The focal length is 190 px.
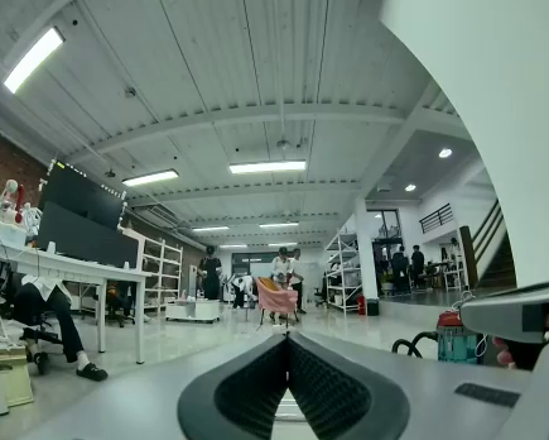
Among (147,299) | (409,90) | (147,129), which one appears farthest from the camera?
(147,299)

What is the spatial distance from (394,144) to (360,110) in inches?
33.85

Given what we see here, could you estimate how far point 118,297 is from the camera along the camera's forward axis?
232.1cm

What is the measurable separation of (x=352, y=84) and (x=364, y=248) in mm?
3182

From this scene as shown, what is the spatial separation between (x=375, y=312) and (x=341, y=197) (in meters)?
2.870

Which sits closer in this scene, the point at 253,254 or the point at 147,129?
the point at 147,129

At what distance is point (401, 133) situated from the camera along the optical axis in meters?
2.340

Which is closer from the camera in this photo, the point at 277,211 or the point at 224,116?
the point at 224,116

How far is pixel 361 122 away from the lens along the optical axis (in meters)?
2.534

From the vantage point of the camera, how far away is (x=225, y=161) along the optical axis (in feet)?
11.275

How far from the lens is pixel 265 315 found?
416.7 centimetres

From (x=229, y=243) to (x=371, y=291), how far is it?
3.716 metres

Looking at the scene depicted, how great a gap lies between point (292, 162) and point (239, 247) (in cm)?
296.8

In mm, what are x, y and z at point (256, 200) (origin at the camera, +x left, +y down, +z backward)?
(444, -496, -4780)

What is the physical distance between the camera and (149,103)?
211.0cm

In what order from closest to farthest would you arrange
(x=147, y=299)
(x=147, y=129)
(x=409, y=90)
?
1. (x=409, y=90)
2. (x=147, y=129)
3. (x=147, y=299)

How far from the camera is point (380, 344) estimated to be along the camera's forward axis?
5.054 feet

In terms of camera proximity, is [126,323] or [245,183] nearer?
[126,323]

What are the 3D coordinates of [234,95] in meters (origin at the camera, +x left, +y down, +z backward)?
(0.512, -1.569, -2.188)

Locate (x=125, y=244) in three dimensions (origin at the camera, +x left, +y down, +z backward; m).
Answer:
(1.108, 0.159, -1.212)

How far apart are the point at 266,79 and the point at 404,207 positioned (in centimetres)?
548.0

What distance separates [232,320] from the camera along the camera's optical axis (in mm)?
3534

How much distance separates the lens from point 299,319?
3.500m
